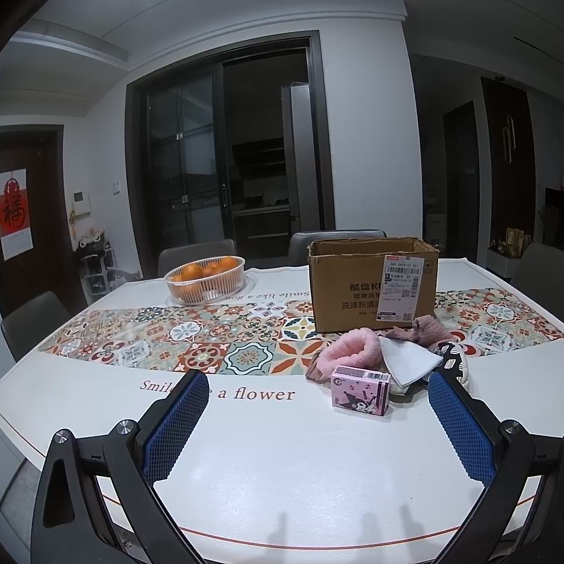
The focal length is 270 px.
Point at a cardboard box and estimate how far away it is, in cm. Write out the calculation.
Position in the image: (346, 269)
Endpoints: (311, 287), (436, 280)
Apparent size = √((436 − 311)² + (287 − 280)²) = 125 px
Actual size ≈ 22.5 cm
Depth = focal length × actual size ÷ apparent size = 270 × 22.5 ÷ 125 = 48.6 cm
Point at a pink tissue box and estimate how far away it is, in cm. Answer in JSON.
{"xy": [361, 390], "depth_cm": 29.9}
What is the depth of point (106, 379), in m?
0.371
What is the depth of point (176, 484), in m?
0.209
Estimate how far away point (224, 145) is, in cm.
153.2
